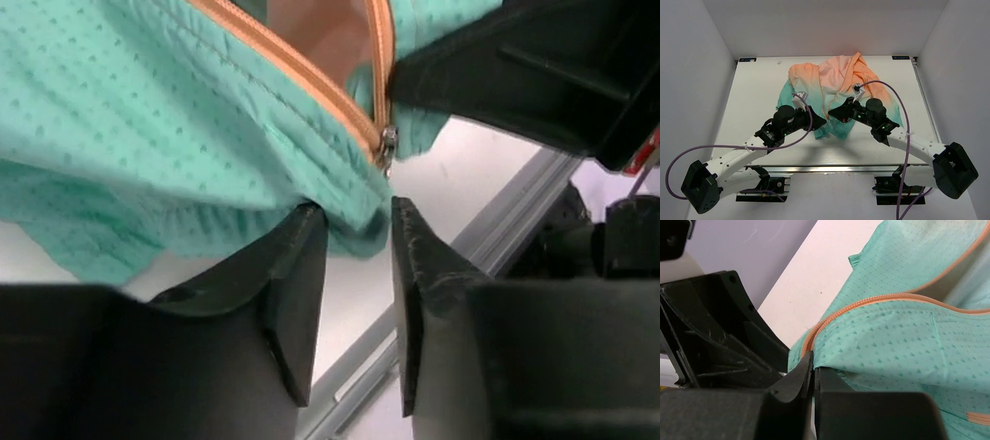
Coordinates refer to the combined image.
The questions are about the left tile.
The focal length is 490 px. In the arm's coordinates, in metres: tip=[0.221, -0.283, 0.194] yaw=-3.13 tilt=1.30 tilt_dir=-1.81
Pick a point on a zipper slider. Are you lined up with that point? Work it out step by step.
Zipper slider: at (387, 145)
Where the gripper would land if it went straight down: (357, 207)
Gap right in the picture ~ 0.007 m
Gap up in the picture ~ 0.020 m
Picture right, in the arm's axes = (cos(yaw), sin(yaw)) = (cos(-3.13), sin(-3.13)) = (-1.000, -0.012)
Picture up, in the arm's axes = (-sin(yaw), cos(yaw)) = (0.012, -1.000)
Move = gap right * picture right + gap up * picture up = 0.007 * (-1.000, -0.012) + 0.020 * (0.012, -1.000) = (-0.007, -0.020) m
New position = tip + move = (0.221, -0.283) + (-0.007, -0.020) = (0.214, -0.303) m
Length of the move = sqrt((-0.007)**2 + (-0.020)**2) = 0.021 m
Lined up (within 0.02 m)? 0.021 >= 0.02, so no
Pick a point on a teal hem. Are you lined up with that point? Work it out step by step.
Teal hem: at (137, 99)
Where the gripper would land if it went straight down: (357, 207)
Gap right in the picture ~ -0.058 m
Gap up in the picture ~ 0.031 m
Picture right, in the arm's axes = (cos(yaw), sin(yaw)) = (cos(-3.13), sin(-3.13)) = (-1.000, -0.012)
Picture up, in the arm's axes = (-sin(yaw), cos(yaw)) = (0.012, -1.000)
Move = gap right * picture right + gap up * picture up = -0.058 * (-1.000, -0.012) + 0.031 * (0.012, -1.000) = (0.058, -0.030) m
New position = tip + move = (0.221, -0.283) + (0.058, -0.030) = (0.279, -0.313) m
Length of the move = sqrt(0.058**2 + (-0.030)**2) = 0.065 m
Lined up (within 0.02 m)? 0.065 >= 0.02, so no
